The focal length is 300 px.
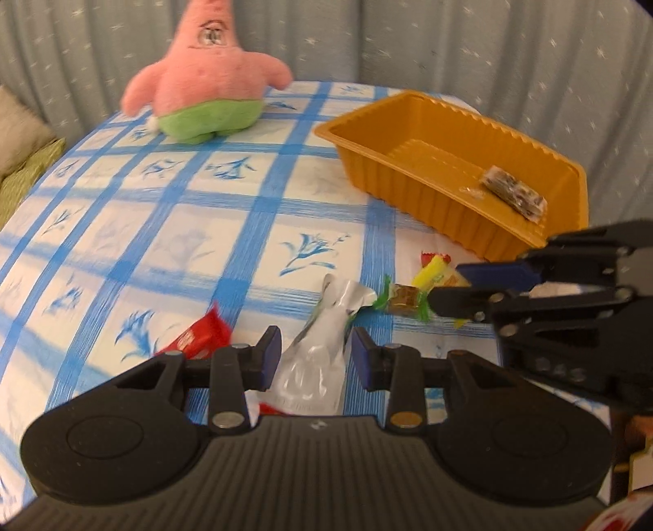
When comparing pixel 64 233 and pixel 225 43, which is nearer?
pixel 64 233

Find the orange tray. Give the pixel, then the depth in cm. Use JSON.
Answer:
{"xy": [433, 204], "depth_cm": 24.4}

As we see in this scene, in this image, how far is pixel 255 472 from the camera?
45 mm

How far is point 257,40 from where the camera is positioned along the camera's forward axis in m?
0.610

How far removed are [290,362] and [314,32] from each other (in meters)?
0.618

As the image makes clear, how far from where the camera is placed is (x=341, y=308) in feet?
0.674

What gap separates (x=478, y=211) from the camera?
201 mm

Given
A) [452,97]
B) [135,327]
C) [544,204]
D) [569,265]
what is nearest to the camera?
[569,265]

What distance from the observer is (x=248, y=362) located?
0.313 ft

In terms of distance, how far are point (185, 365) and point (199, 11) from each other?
17.27 inches

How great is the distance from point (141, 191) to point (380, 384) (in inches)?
14.08

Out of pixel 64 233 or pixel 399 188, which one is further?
pixel 64 233

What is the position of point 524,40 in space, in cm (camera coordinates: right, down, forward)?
(49.7, -52.3, 45.5)

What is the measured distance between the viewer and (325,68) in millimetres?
561

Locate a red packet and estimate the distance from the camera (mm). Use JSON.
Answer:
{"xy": [200, 339], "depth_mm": 179}

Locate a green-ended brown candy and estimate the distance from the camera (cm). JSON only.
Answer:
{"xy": [404, 300], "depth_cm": 21.5}

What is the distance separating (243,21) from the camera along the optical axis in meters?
0.566

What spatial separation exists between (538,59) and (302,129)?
640mm

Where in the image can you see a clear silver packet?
(314, 368)

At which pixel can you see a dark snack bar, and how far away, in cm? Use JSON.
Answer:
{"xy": [514, 191], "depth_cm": 28.4}

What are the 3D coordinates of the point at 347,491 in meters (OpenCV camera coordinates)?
(0.005, 0.040, 0.041)

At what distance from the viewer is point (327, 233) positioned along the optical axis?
0.918 ft
